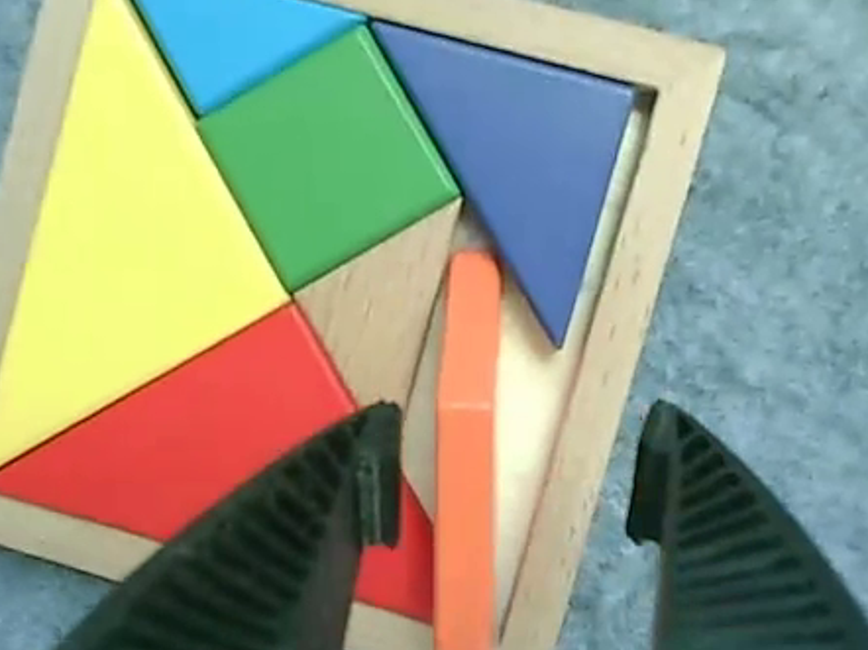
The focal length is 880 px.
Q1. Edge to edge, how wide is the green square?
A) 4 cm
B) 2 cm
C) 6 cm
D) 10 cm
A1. A

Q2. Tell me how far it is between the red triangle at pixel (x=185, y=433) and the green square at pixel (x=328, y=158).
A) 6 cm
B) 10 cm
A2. A

